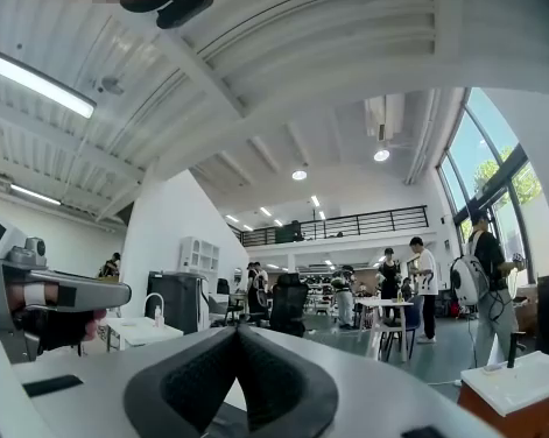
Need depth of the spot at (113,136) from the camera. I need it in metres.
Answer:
About 1.54 metres.
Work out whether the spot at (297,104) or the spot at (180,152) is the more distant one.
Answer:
Probably the spot at (180,152).
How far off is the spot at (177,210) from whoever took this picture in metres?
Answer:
Somewhere near 3.14 metres.
